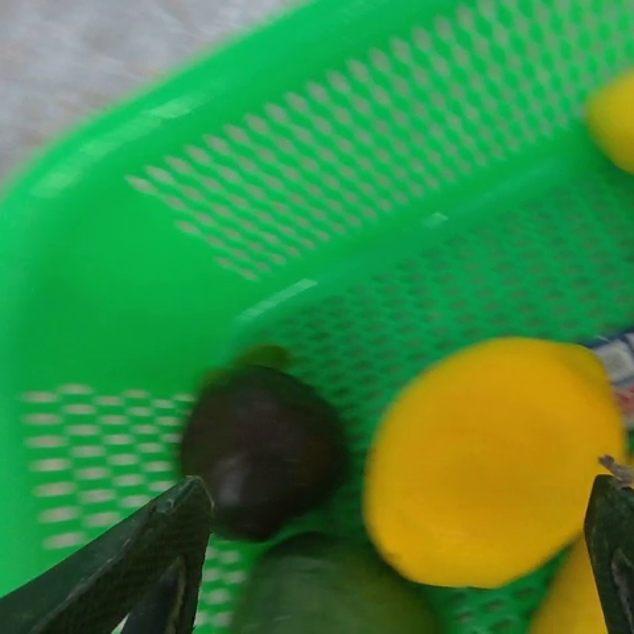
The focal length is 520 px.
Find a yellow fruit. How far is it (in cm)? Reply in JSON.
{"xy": [494, 456], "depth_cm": 14.2}
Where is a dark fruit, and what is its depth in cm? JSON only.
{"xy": [260, 449], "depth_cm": 15.9}
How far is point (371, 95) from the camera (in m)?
0.169
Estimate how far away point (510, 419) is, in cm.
14.4
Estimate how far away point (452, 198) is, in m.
0.215
